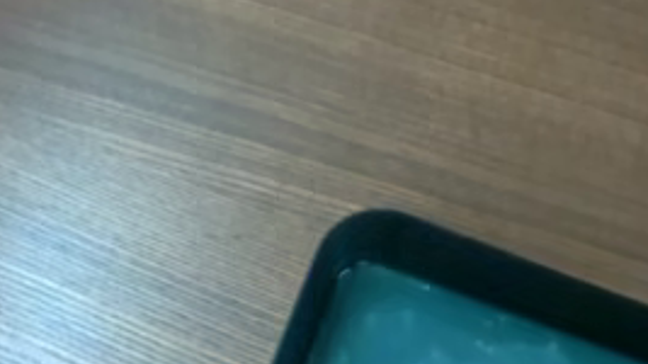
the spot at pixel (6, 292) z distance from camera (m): 0.313
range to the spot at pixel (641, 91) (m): 0.364
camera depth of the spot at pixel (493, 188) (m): 0.341
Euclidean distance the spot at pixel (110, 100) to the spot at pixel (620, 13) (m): 0.244
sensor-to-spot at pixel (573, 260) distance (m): 0.328
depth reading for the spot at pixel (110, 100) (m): 0.349
